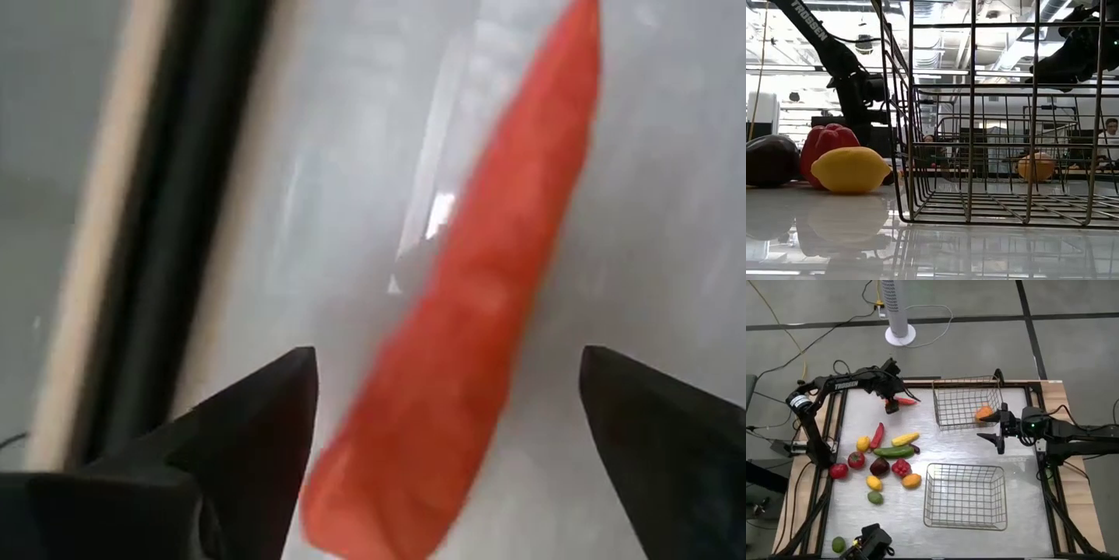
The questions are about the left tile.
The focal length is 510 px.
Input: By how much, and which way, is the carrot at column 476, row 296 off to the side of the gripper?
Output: 0.6 centimeters right to line up with the carrot at column 476, row 296.
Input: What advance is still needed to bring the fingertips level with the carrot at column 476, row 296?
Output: Roughly 0.9 centimeters.
